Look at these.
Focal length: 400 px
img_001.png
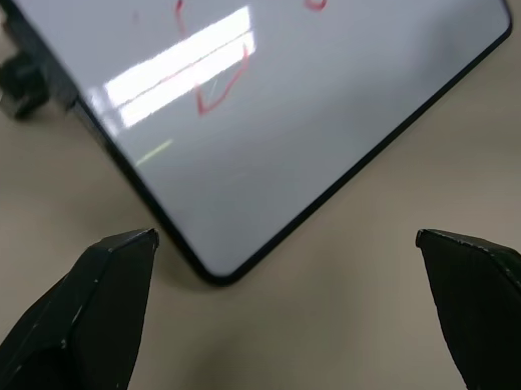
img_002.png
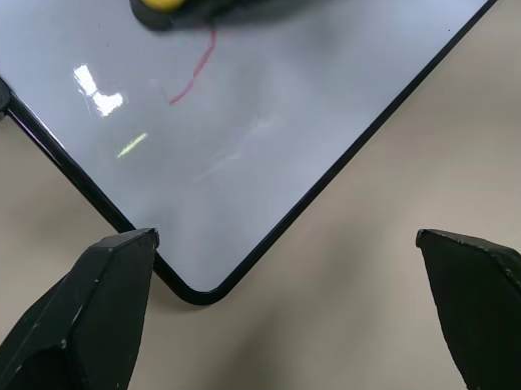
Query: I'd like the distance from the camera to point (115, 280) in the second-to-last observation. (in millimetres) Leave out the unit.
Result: 73
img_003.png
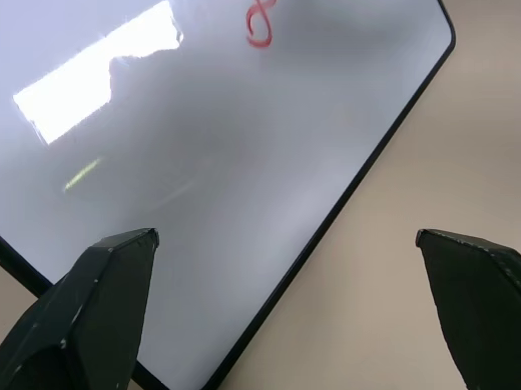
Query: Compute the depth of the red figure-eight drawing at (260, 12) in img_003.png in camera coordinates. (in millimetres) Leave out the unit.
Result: 172
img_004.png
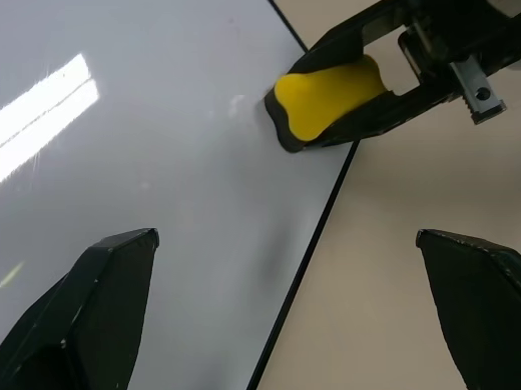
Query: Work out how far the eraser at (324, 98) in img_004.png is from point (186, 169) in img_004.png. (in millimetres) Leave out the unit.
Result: 84
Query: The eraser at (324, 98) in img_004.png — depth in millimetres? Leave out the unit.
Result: 206
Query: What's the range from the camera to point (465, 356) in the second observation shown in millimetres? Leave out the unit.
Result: 82
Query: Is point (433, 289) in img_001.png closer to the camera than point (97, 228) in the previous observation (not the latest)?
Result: Yes
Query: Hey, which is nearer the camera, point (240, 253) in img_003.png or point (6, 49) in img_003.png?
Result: point (6, 49) in img_003.png
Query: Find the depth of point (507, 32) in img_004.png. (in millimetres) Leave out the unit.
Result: 166
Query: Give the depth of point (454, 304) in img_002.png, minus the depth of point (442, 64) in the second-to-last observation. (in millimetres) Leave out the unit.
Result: -165
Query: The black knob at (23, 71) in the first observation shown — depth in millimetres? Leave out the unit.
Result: 129
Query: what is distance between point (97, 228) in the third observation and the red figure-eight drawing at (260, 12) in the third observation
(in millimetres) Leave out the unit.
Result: 114
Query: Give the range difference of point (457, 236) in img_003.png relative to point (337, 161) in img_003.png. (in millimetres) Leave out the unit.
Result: -99
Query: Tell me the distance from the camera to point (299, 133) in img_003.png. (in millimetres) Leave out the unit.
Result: 179
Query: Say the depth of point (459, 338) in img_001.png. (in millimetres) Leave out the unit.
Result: 83
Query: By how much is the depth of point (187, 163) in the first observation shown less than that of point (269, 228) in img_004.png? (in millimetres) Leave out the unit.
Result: 41
